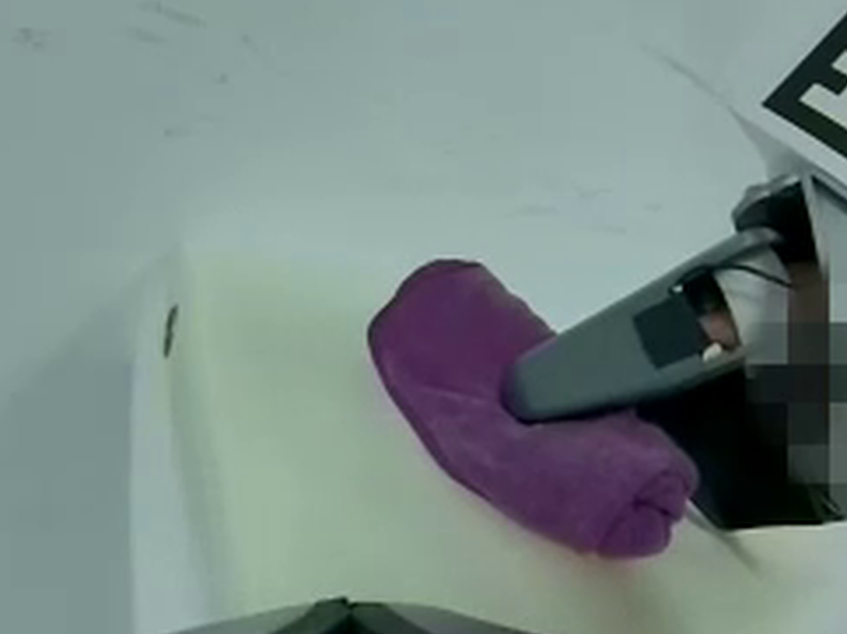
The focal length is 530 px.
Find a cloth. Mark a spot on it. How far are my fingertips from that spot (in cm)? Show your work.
Where the fingertips would meet: at (388, 601), depth ≈ 11.0 cm
Cloth: at (607, 485), depth ≈ 16.5 cm
Ahead = object depth − fingertip depth = 16.5 − 11.0 = 5.5 cm
Right of the fingertips ≈ 7.7 cm
Down from the fingertips ≈ -1.1 cm
Total distance = √(ahead² + right² + down²) = √(5.5² + 7.7² + (-1.1)²) = 9.5 cm
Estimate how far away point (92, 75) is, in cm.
27.9
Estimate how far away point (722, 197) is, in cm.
50.8
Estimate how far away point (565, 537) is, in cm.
17.1
